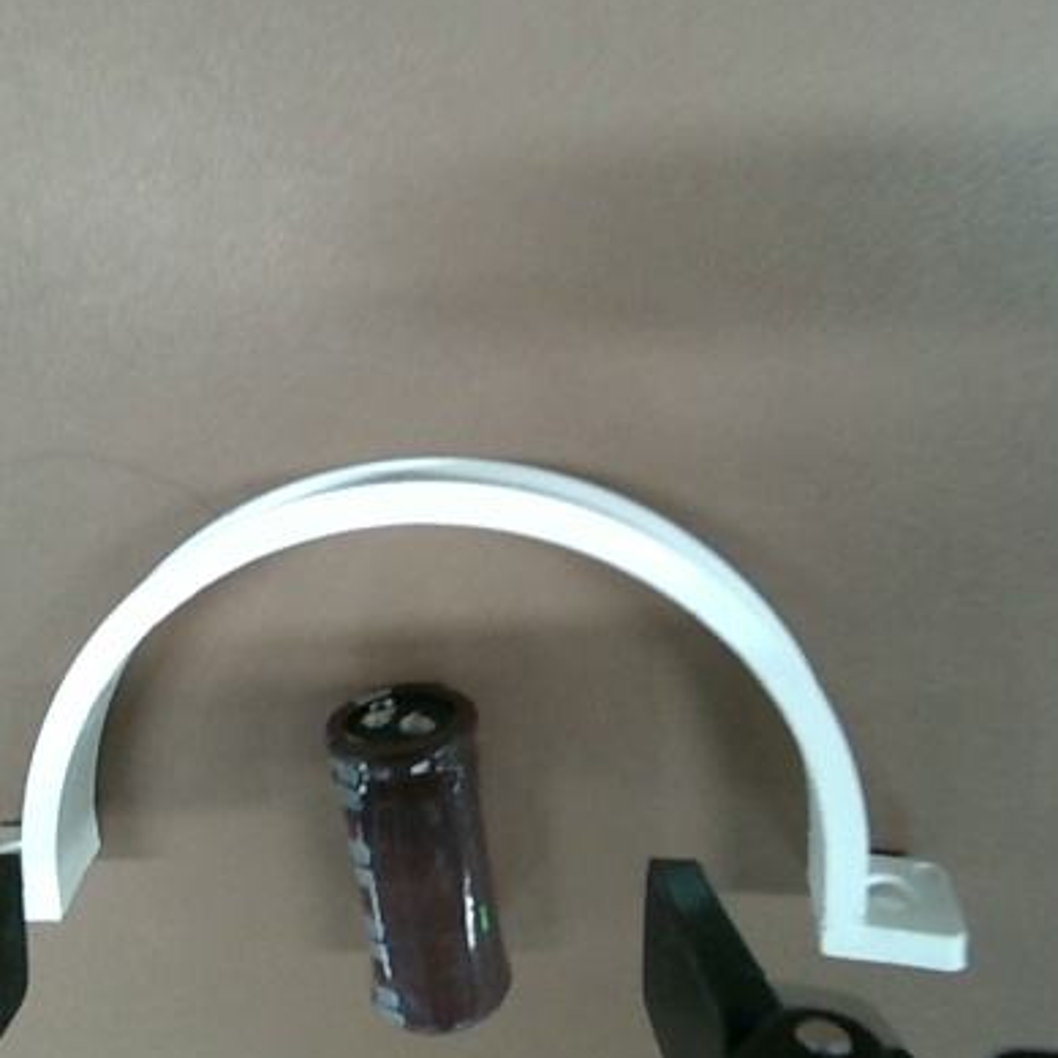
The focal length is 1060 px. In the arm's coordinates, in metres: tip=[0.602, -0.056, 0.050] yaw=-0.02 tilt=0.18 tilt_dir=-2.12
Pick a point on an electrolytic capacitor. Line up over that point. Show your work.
Electrolytic capacitor: pixel (414, 858)
Where the gripper would land: (359, 814)
Gap right in the picture ≈ 0.010 m
Gap up in the picture ≈ -0.008 m
Picture right, in the arm's axes = (cos(yaw), sin(yaw)) = (cos(-0.02), sin(-0.02)) = (1.000, -0.020)
Picture up, in the arm's axes = (-sin(yaw), cos(yaw)) = (0.020, 1.000)
Move = gap right × picture right + gap up × picture up = 0.010 × (1.000, -0.020) + (-0.008) × (0.020, 1.000) = (0.010, -0.008) m
Target = tip + move = (0.602, -0.056) + (0.010, -0.008) = (0.612, -0.064) m
Length of the move = √(0.010² + (-0.008)²) = 0.013 m
Lined up to begin with (within 0.02 m)? 0.013 < 0.02, so yes
